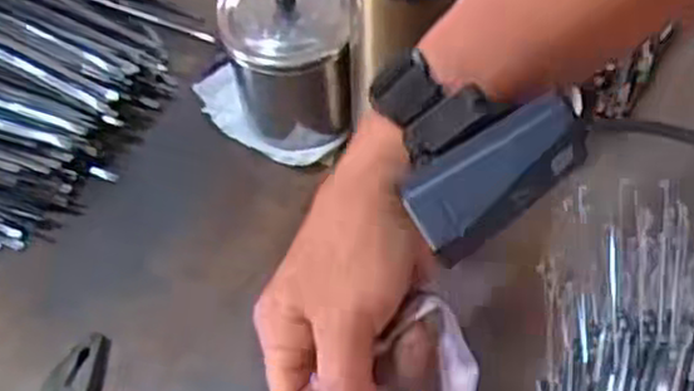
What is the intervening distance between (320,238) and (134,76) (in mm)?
291

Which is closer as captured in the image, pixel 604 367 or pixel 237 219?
pixel 604 367

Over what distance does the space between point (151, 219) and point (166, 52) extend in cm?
12.7

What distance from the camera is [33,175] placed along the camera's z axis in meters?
0.552

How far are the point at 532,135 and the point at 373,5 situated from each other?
0.534 feet

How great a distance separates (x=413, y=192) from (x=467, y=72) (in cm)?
7.2

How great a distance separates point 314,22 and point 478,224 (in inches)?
9.70

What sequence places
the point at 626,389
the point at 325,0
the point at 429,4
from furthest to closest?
the point at 325,0
the point at 429,4
the point at 626,389

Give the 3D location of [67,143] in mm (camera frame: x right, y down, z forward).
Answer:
(-174, -32, 562)

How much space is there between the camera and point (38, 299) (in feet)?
1.745

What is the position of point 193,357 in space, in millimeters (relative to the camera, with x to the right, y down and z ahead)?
(-88, 94, 507)

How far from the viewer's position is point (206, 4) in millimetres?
646

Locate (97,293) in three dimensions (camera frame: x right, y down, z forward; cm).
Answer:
(-15.0, 5.9, 53.4)

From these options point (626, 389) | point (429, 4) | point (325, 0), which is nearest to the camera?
point (626, 389)

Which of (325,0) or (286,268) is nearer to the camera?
(286,268)

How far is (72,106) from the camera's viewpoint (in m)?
0.561

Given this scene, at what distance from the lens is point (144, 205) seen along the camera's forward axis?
1.871 ft

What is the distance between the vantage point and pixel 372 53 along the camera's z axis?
45.9cm

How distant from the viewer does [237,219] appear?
56.7cm

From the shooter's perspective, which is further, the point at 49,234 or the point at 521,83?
the point at 49,234

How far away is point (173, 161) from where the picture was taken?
0.584 meters

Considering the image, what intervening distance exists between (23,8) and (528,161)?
43.5 cm

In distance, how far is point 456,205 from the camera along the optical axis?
0.304 meters
